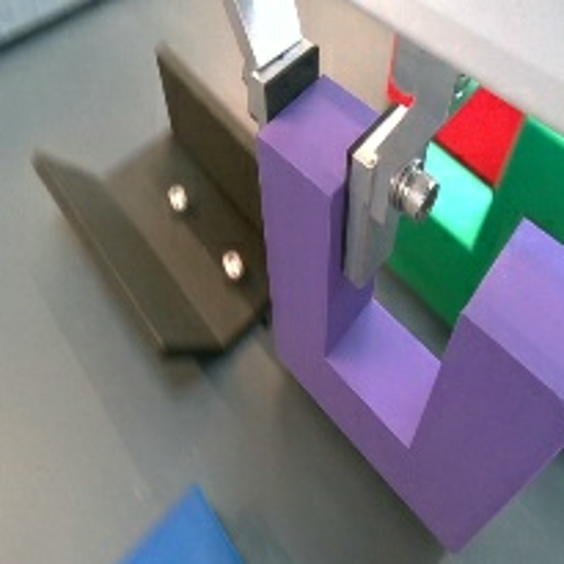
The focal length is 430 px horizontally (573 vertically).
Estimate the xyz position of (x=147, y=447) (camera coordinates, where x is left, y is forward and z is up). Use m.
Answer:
(0.062, 0.198, -0.057)

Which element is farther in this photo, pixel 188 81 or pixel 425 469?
pixel 188 81

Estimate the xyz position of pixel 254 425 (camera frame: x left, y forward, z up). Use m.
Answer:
(0.013, 0.201, -0.051)

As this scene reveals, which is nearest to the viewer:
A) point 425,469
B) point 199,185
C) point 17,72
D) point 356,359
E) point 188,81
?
point 425,469

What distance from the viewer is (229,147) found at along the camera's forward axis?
0.747 feet

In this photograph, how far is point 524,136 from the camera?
0.485 ft

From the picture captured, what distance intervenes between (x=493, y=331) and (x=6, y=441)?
211 millimetres

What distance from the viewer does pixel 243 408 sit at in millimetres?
206

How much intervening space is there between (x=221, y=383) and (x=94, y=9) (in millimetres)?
282

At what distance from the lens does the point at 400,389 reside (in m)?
0.162

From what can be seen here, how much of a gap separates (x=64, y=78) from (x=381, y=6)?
1.026ft

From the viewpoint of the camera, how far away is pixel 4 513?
0.187 metres

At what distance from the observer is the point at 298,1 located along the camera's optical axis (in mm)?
364

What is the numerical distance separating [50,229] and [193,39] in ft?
0.523

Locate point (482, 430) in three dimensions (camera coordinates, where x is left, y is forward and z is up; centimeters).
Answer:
(-5.4, 11.2, -3.0)

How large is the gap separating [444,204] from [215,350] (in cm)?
12.1

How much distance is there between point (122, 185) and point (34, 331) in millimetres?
80

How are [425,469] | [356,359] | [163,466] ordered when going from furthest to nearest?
[163,466] > [356,359] > [425,469]

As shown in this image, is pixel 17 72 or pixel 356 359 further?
pixel 17 72

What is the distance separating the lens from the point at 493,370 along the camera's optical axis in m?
0.099

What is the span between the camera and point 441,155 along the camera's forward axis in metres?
0.214

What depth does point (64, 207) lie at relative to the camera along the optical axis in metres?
0.217

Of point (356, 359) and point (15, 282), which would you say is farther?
point (15, 282)
